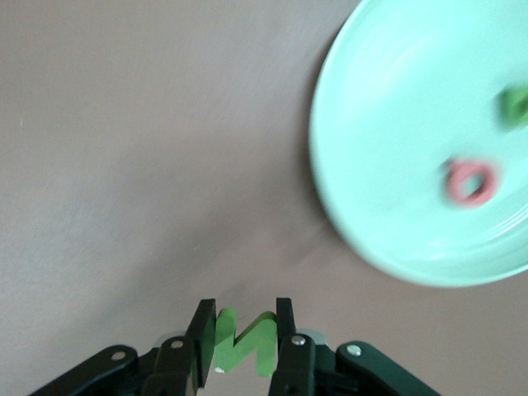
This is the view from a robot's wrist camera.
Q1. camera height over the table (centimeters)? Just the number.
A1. 20.5

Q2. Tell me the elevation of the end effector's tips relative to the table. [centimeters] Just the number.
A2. 5.9

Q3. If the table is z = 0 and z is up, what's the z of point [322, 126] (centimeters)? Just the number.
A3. 2.2

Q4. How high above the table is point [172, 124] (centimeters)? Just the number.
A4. 0.0

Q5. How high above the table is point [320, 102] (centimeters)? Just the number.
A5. 2.5

